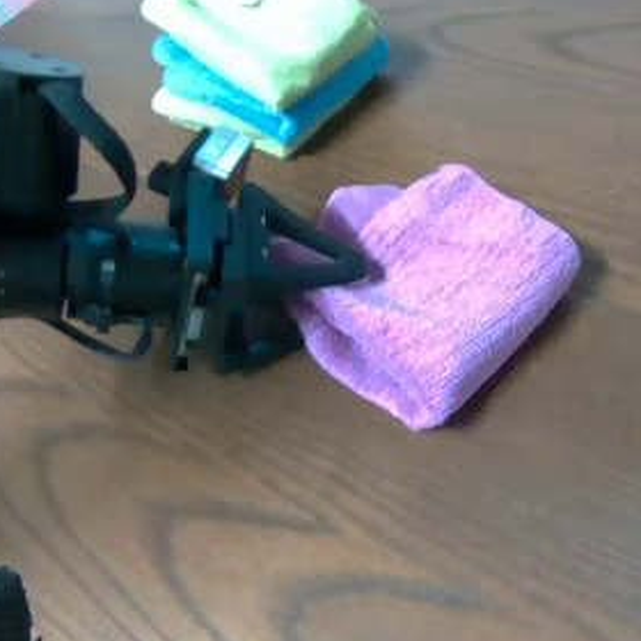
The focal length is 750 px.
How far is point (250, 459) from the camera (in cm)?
41.5
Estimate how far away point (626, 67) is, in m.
0.541
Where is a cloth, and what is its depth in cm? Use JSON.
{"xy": [413, 333], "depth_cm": 38.9}
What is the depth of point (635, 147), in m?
0.487
